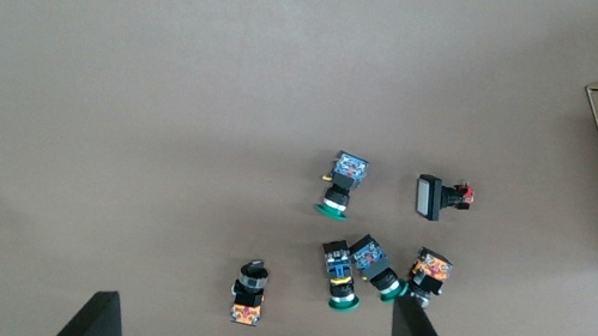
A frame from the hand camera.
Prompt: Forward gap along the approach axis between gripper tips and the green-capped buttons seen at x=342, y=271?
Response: 374 millimetres

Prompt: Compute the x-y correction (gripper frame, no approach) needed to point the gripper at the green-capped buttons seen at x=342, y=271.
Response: 74 millimetres right, then 146 millimetres down

